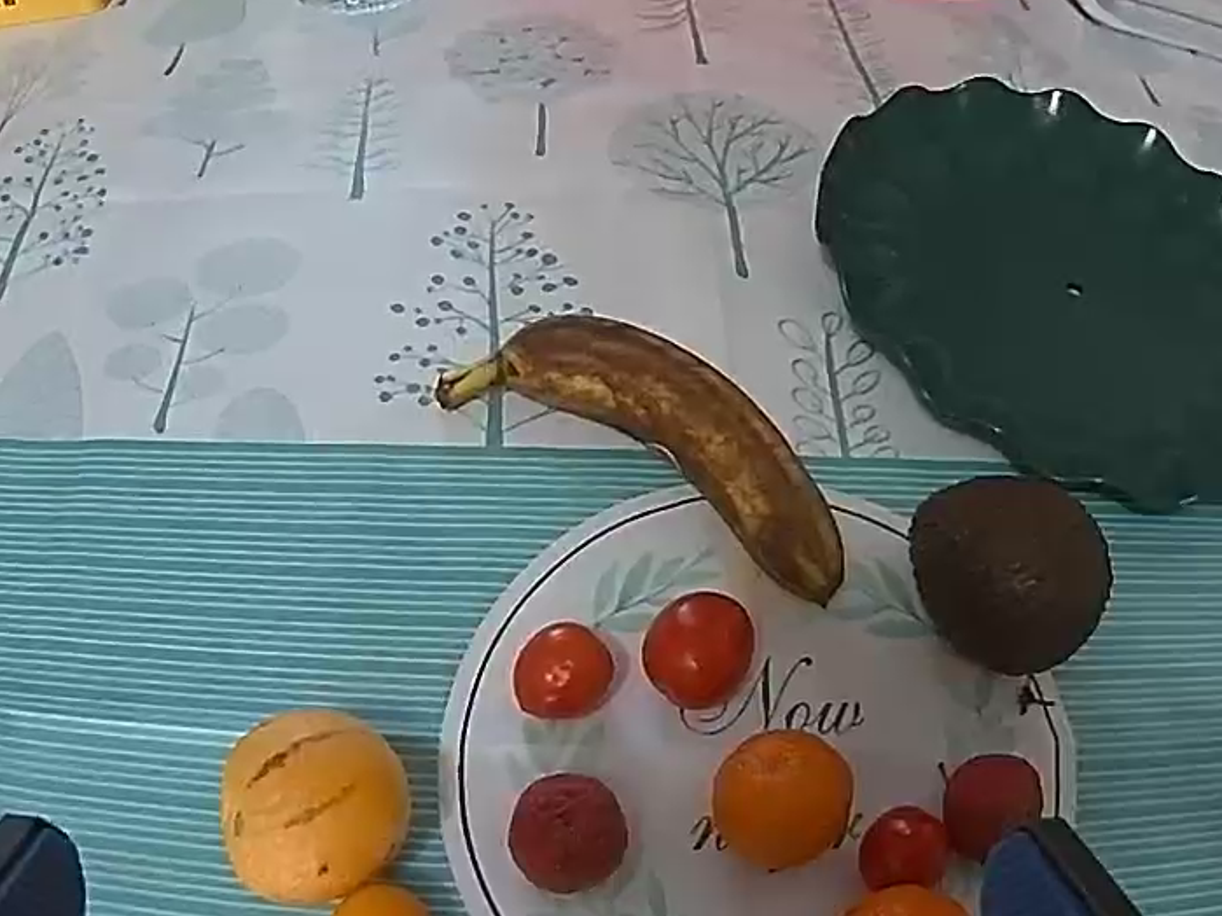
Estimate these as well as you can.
Filling the blank in 'the dark avocado at 1007,549 is to the ___ of the brown banana at 598,369', which word makes it true, right or left?
(a) left
(b) right
Answer: b
If this photo were mirrored left-to-right, would the yellow-orange fruit at 317,794 then appear to the right of the brown banana at 598,369?
(a) no
(b) yes
Answer: b
Would you be wrong to say the yellow-orange fruit at 317,794 is in neither the centre nor the right of the picture?
(a) no
(b) yes
Answer: a
With y measured downward from the top of the image, whose center has the higher y number, the brown banana at 598,369 or the dark avocado at 1007,549?
(a) the dark avocado
(b) the brown banana
Answer: a
